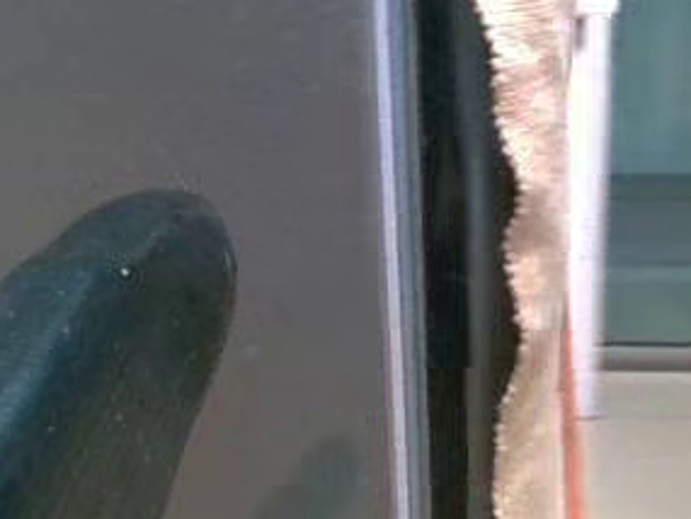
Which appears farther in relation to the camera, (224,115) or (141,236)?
(224,115)

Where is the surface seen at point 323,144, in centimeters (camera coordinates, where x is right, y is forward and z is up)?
(-0.5, 24.4, 2.8)

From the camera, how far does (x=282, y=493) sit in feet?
0.988

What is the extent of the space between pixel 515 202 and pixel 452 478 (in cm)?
8.8

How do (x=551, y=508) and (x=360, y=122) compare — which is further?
(x=551, y=508)

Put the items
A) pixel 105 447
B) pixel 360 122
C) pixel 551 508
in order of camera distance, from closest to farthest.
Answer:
pixel 105 447
pixel 360 122
pixel 551 508

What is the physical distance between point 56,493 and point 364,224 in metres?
0.186

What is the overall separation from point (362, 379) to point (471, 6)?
0.356 feet

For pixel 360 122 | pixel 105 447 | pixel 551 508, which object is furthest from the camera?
pixel 551 508

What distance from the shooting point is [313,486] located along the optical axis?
0.973ft

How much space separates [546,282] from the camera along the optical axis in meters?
0.253

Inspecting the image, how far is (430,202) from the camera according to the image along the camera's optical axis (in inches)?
9.53

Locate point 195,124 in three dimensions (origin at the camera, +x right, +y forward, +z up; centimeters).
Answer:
(-3.7, 24.9, 3.4)

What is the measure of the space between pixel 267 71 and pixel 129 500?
17.0 cm

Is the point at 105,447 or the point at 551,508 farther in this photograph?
the point at 551,508

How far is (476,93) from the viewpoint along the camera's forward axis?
226 mm

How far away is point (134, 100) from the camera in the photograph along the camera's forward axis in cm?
24.9

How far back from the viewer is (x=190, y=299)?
0.304 ft

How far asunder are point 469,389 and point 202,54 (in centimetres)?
11.1

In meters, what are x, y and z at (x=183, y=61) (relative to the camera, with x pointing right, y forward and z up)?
(-0.039, 0.241, 0.048)

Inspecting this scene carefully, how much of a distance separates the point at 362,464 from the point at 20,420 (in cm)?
22.9

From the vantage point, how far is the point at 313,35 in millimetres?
231

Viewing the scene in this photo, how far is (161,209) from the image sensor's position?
93mm
